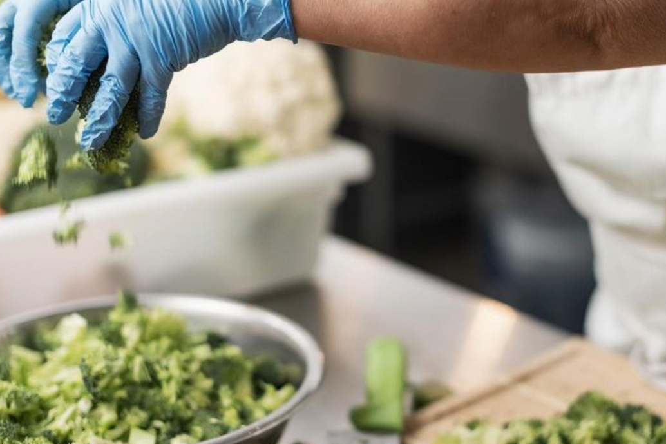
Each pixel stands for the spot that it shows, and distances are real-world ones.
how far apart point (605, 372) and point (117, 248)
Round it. A string stretched from point (605, 372) to point (117, 248) would measure 0.4 m.
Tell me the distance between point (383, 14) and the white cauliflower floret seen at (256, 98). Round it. The direct distance between point (383, 14) and the white cauliflower floret seen at (256, 98) works out to 0.5 m.
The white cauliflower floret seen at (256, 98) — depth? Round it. The distance from the camera to the white cauliflower floret seen at (256, 98) comes out to 1.4 m.
